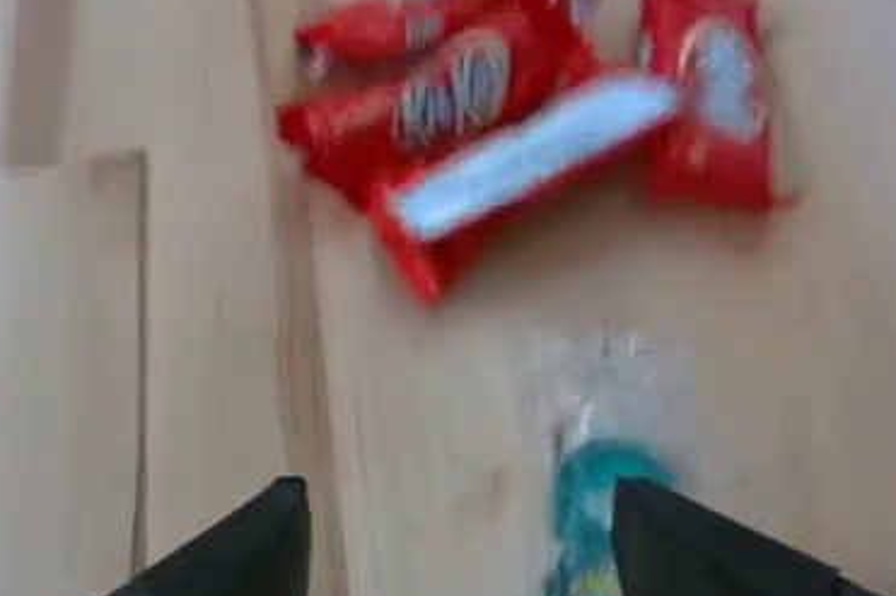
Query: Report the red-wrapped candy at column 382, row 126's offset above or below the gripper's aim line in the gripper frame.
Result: Move the gripper 47 mm up.
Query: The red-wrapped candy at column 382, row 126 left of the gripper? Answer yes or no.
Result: yes
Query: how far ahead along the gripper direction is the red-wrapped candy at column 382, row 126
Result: About 102 mm, forward only.
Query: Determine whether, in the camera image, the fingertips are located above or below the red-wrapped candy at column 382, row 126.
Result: In the camera image, the fingertips are below the red-wrapped candy at column 382, row 126.
